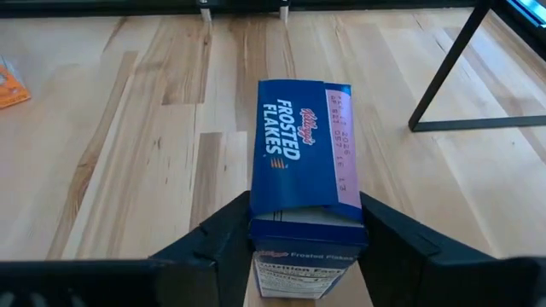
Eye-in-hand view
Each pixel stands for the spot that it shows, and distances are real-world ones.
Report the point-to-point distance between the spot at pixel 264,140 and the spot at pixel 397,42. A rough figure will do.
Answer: 33 centimetres
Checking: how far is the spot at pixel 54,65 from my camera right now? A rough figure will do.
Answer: 32 centimetres
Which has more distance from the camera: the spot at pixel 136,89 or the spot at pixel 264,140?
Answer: the spot at pixel 136,89
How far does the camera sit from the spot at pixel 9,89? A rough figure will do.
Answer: 27 centimetres
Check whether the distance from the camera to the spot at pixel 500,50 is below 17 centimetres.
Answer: no
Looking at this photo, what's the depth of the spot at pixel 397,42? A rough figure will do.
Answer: 36 centimetres
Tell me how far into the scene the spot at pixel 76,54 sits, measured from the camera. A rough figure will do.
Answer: 33 centimetres
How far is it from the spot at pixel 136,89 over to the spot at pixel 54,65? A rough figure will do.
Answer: 12 centimetres
